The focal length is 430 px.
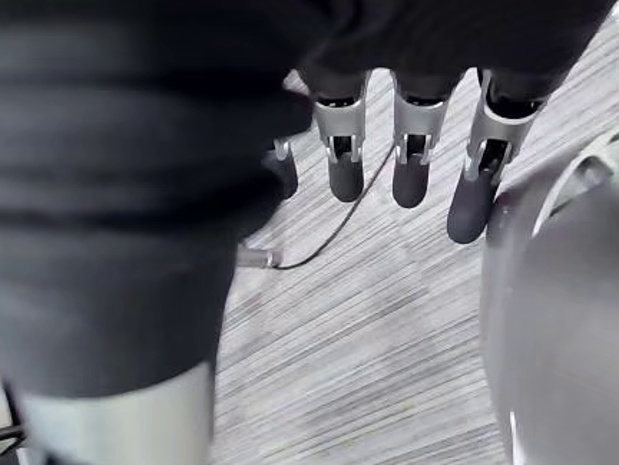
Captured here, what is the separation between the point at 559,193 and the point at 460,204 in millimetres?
54

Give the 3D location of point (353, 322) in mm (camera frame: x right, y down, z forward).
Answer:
(73, 148, 700)

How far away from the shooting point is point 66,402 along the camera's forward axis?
6.6 centimetres

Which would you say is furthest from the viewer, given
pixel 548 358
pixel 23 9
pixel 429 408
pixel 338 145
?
pixel 429 408

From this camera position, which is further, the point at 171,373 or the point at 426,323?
the point at 426,323

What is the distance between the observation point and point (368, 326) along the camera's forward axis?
0.683 m

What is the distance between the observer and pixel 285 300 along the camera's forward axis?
0.775m

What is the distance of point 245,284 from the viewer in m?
0.824

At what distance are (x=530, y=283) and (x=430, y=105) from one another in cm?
6.2

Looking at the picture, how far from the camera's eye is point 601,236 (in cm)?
9.8

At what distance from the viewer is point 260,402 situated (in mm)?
779

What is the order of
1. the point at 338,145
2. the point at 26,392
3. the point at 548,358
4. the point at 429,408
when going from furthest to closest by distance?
the point at 429,408 > the point at 338,145 > the point at 548,358 > the point at 26,392

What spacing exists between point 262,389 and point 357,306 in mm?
247

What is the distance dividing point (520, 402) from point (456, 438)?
0.575 m

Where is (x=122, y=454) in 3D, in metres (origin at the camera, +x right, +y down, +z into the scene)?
(-0.031, 0.036, 0.070)

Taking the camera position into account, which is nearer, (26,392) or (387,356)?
(26,392)

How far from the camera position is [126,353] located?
0.064 metres

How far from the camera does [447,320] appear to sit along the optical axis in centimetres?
61.4

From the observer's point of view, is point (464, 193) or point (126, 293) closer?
point (126, 293)

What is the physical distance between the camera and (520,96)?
11.4 centimetres

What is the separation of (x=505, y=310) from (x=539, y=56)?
6.4 cm

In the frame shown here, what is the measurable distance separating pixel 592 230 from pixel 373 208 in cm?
60.5

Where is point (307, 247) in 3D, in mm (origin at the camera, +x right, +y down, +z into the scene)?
(-3, 27, 764)
